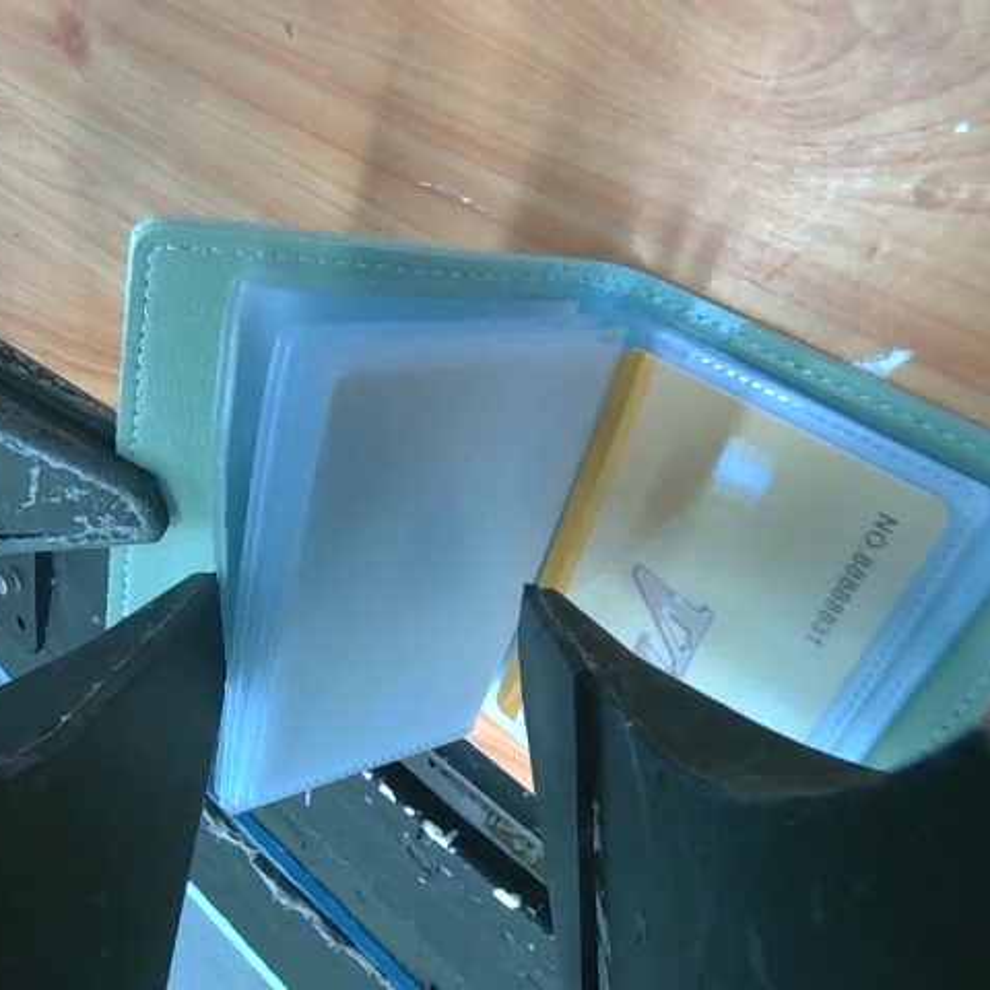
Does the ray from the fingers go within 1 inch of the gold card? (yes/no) no
